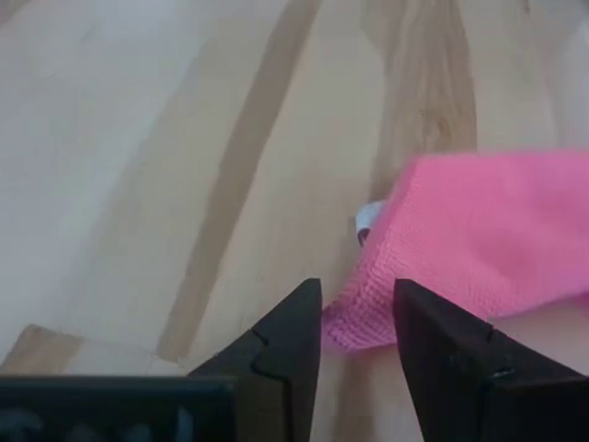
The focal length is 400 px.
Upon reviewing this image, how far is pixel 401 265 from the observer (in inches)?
4.53

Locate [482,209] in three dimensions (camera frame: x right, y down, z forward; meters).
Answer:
(0.065, -0.004, 0.136)

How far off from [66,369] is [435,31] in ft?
0.782

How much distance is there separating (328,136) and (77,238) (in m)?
0.099

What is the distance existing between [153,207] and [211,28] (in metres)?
0.106

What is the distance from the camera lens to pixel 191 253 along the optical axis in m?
0.130

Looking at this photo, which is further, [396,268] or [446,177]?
[446,177]

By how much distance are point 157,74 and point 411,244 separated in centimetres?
12.6

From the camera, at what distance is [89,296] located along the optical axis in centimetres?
11.8

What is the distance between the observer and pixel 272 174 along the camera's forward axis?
0.153 m

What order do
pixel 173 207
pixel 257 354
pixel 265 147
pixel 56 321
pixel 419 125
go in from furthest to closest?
pixel 419 125
pixel 265 147
pixel 173 207
pixel 56 321
pixel 257 354

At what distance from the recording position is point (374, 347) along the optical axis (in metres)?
0.122

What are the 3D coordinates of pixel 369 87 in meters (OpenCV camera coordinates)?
(0.036, -0.063, 0.191)

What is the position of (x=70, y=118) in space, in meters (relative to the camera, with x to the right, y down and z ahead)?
(-0.081, -0.037, 0.152)

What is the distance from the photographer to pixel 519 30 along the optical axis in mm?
250

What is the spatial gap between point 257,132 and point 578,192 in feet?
0.409

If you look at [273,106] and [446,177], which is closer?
[446,177]

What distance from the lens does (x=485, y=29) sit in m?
0.242

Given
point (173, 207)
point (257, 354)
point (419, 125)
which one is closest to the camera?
point (257, 354)

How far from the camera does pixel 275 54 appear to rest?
0.632 feet

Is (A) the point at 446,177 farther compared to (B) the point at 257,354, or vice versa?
(A) the point at 446,177

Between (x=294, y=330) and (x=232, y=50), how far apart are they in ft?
0.506

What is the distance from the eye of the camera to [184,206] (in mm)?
139
